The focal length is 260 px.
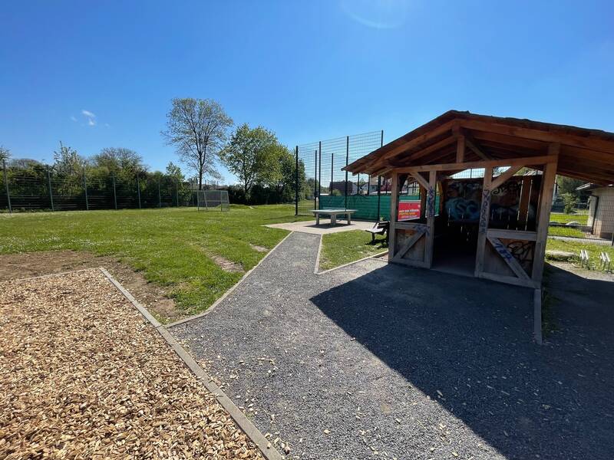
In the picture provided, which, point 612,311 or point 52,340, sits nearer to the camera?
point 52,340

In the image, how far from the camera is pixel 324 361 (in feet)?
9.12

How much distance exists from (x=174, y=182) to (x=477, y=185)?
29.3 m

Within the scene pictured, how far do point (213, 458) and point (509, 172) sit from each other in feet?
20.4

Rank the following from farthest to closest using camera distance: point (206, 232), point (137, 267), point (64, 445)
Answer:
point (206, 232) > point (137, 267) > point (64, 445)

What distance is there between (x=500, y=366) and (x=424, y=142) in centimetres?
463

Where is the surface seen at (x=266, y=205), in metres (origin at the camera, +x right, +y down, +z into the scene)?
(-5.41, -3.24, 34.81)

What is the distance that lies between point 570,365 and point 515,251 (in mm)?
3024

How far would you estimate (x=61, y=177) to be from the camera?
22.1m

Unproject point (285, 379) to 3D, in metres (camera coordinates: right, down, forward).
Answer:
(-0.21, 1.44, 2.49)

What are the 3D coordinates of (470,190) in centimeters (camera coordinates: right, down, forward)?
(549, -133, 873)

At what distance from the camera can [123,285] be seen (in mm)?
4766

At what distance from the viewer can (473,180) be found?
8586 millimetres

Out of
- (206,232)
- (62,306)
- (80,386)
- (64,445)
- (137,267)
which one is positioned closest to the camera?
(64,445)

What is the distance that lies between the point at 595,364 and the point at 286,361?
333cm

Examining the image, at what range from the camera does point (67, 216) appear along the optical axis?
1591cm

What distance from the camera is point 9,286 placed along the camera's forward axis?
4.50 metres

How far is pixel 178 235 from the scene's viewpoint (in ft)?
31.7

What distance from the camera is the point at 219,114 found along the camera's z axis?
3434 cm

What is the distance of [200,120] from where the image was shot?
1329 inches

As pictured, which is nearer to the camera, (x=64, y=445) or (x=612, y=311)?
(x=64, y=445)

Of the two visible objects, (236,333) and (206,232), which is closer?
(236,333)

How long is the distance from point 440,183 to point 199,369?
30.8 feet
